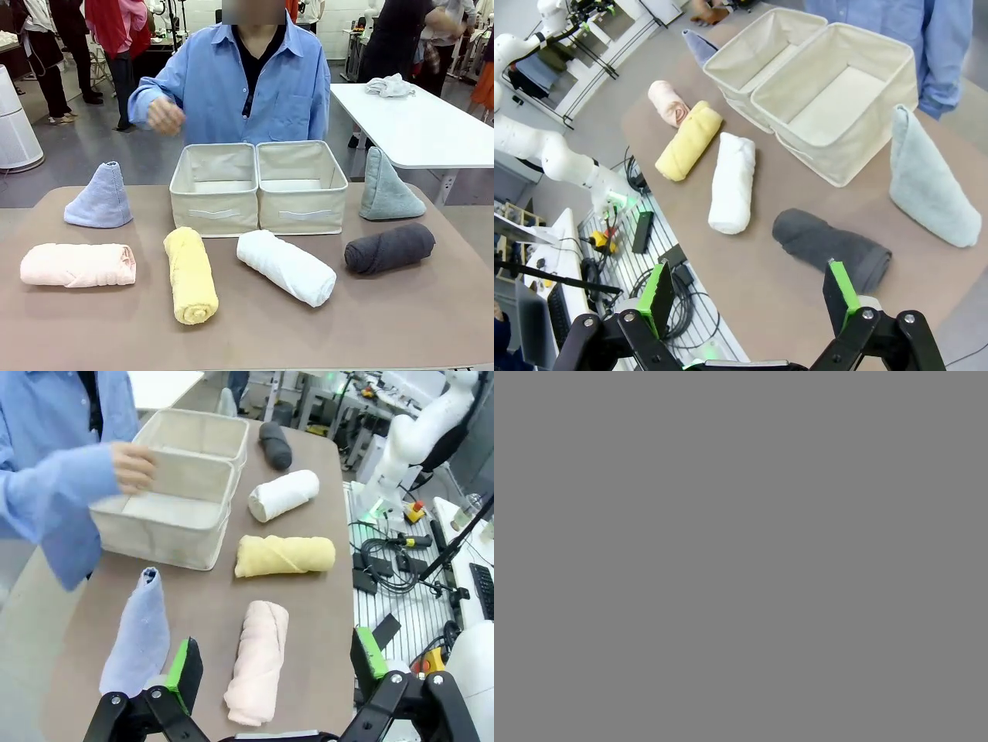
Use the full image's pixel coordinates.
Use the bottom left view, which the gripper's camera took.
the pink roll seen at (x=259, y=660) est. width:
8 cm
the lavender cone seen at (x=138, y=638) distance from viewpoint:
40 cm
